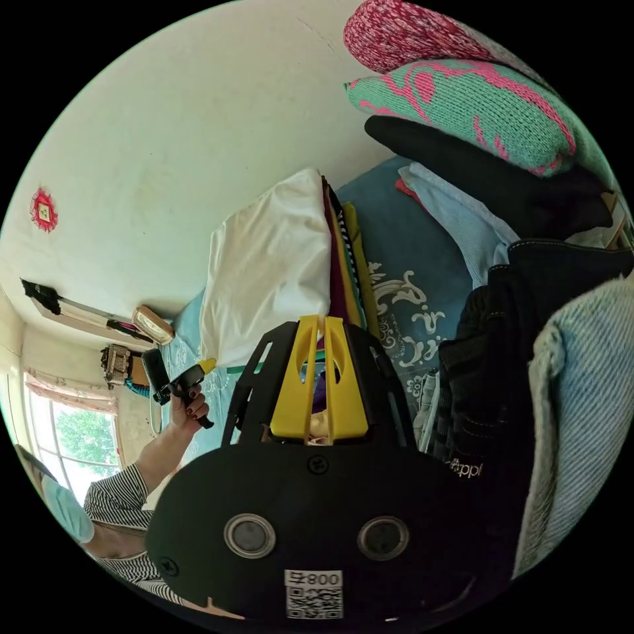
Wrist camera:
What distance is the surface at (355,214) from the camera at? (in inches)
18.7 in
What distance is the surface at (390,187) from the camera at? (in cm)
44.0 cm
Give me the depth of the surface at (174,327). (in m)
1.460 m
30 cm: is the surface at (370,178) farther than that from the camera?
yes
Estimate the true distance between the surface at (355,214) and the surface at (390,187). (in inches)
5.6 in
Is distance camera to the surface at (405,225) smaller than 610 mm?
yes
